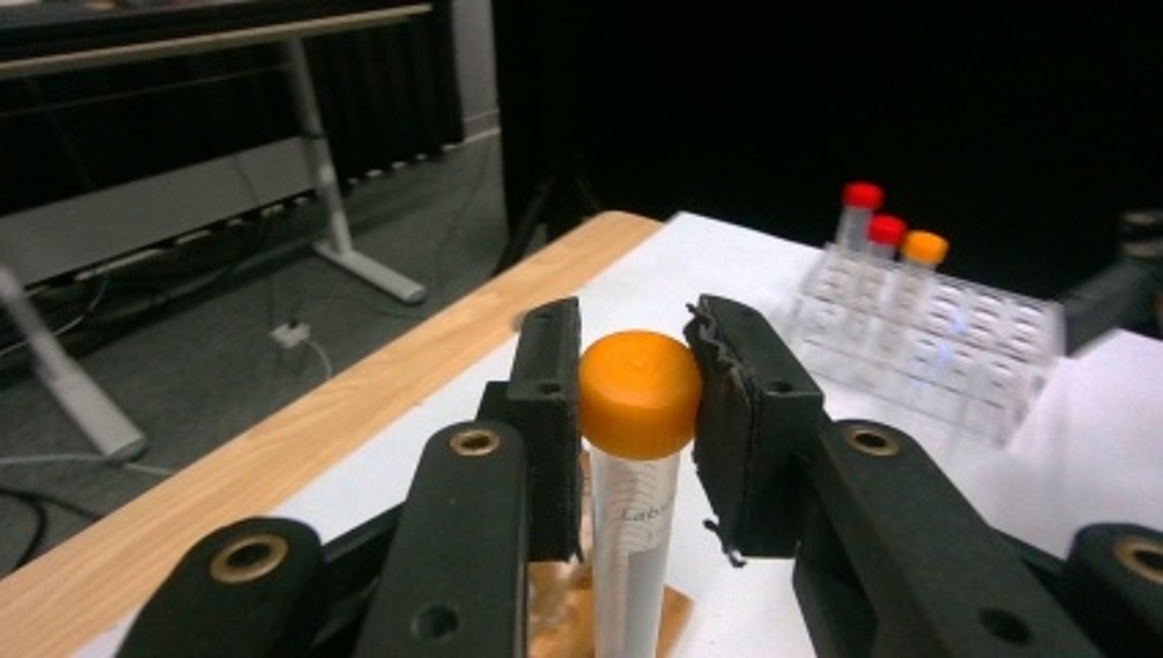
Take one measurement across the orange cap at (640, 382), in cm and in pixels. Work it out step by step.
Real span ~ 1.9 cm
Edges: (640, 333), (640, 459)
Span in the image = 459 - 333 = 126 px
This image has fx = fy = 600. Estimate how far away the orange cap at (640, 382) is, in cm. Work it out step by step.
Distance = focal length * real span / span in the image = 600 * 1.9 / 126 = 9.0 cm
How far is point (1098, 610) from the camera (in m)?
0.054
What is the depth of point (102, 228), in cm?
135.8
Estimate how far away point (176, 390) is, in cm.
135.3
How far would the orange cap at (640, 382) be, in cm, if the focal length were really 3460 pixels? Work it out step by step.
Distance = focal length * real span / span in the image = 3460 * 1.9 / 126 = 52.2 cm
